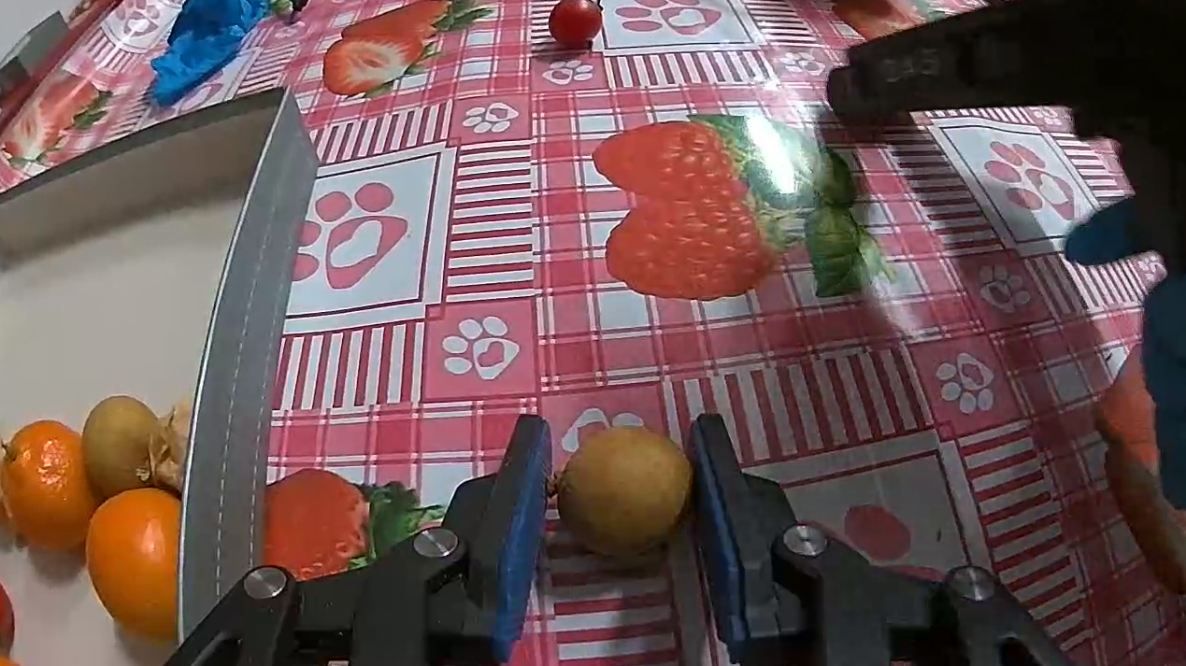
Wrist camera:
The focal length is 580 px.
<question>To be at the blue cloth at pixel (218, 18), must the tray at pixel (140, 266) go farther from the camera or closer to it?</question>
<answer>farther</answer>
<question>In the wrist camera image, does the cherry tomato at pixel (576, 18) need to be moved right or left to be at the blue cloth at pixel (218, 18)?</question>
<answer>left</answer>
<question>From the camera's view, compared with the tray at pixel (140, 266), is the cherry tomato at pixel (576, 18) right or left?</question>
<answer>right</answer>
